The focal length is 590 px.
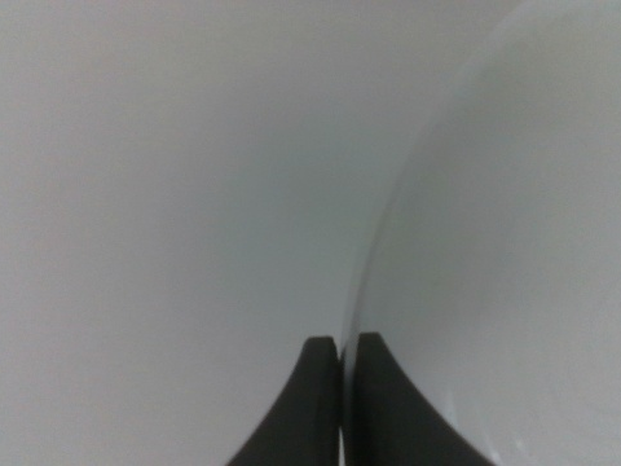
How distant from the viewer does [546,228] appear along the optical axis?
0.134 m

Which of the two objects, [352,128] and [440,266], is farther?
[352,128]

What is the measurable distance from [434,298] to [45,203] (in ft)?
0.483

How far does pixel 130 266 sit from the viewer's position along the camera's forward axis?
21.6cm

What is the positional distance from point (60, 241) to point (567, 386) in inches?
6.68

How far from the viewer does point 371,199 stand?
9.57 inches

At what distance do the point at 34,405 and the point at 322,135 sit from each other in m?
0.144

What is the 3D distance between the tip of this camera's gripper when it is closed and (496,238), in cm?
4.7

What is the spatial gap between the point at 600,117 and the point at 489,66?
13.6cm

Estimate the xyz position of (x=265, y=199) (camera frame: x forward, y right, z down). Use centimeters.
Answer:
(23.1, -1.8, -1.3)

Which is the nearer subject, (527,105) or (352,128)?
(527,105)

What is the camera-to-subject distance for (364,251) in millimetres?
240

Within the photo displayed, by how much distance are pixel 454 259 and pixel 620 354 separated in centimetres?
5.4

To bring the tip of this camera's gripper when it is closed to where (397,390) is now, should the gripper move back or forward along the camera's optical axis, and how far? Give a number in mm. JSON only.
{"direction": "back", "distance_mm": 26}

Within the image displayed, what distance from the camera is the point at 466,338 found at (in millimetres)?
134

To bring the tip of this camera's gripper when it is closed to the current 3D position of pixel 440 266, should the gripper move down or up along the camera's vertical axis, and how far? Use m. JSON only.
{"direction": "up", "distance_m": 0.024}

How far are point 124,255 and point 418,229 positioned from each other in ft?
0.415

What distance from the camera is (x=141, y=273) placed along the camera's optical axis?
21.7 cm

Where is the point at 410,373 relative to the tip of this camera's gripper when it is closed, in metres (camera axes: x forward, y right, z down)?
(0.013, 0.015, 0.001)

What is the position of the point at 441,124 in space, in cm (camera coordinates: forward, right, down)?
(25.3, 5.7, -4.7)

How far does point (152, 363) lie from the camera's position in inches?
8.48

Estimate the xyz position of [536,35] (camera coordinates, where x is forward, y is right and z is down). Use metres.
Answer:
(0.133, 0.051, -0.045)

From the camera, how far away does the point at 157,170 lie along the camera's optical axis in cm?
22.2

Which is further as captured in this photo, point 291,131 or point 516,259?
point 291,131

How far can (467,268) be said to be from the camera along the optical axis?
0.132 meters
